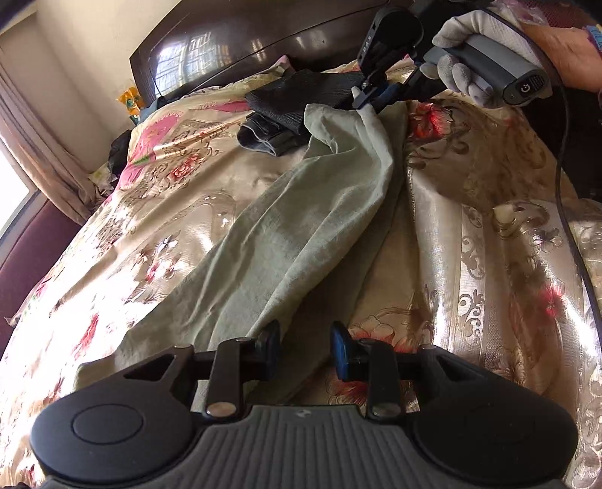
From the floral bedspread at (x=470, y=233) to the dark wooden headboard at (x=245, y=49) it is ninety-eight centimetres.
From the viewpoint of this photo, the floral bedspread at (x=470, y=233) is fourteen centimetres away.
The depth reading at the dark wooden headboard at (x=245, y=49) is seventy-four centimetres.
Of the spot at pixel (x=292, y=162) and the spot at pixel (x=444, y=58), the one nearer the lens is the spot at pixel (x=444, y=58).
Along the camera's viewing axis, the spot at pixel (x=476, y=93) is fourteen centimetres out.
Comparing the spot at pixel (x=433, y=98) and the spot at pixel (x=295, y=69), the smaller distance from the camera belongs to the spot at pixel (x=433, y=98).
